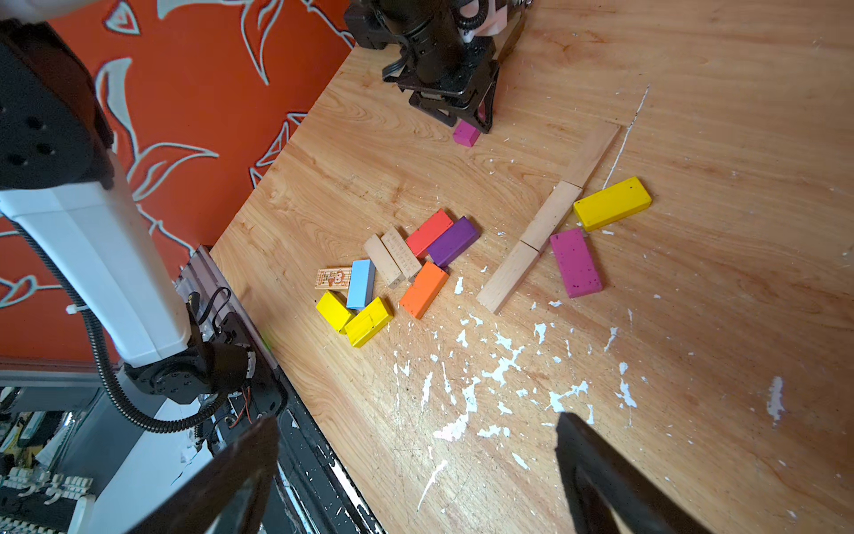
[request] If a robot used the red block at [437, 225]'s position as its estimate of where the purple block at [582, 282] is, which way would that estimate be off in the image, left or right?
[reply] left
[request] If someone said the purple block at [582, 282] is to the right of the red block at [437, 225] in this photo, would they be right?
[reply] yes
